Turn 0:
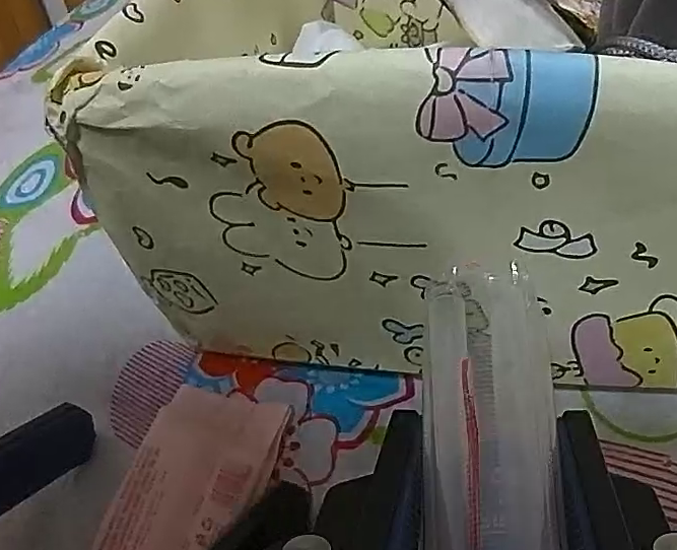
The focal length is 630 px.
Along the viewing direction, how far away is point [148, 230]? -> 140 millimeters
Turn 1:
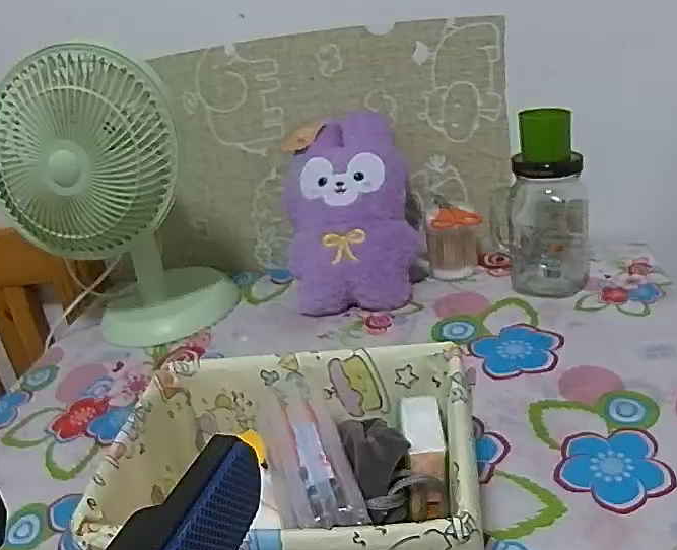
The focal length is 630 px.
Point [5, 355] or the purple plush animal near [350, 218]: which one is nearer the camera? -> The purple plush animal near [350, 218]
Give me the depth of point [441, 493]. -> 325 millimeters
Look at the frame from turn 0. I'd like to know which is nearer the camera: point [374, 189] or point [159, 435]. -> Point [374, 189]
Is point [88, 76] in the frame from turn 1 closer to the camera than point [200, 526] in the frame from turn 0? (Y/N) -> N
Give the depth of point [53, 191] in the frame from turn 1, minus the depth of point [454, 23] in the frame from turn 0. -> 322 millimeters
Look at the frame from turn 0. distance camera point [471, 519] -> 92 millimeters
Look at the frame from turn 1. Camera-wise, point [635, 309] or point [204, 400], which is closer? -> Point [204, 400]
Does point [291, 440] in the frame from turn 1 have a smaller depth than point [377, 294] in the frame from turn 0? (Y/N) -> N
